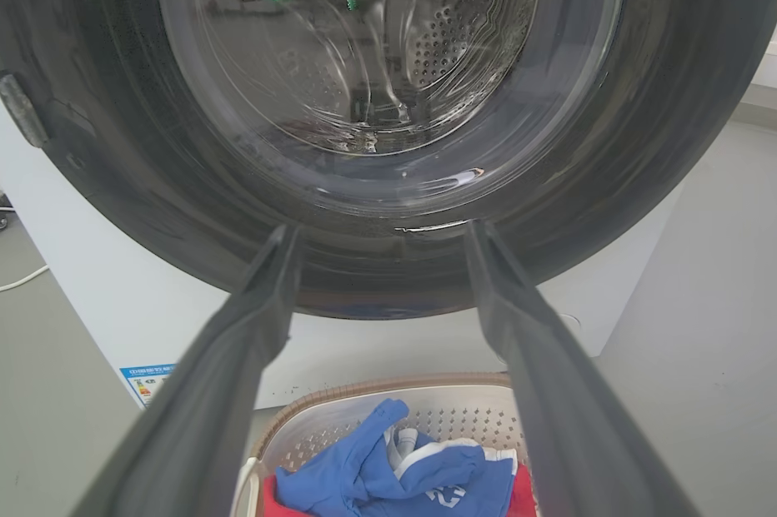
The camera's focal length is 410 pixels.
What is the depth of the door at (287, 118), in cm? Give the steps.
Actual size: about 47.6 cm
Edges: (22, 118), (728, 118)
Apparent size = 728 - 22 = 706 px
Distance from the camera = focal length * actual size / apparent size = 410 * 47.6 / 706 = 27.6 cm
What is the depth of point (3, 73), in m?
0.23
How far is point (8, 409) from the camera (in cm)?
54.5
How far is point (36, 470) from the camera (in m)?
0.48
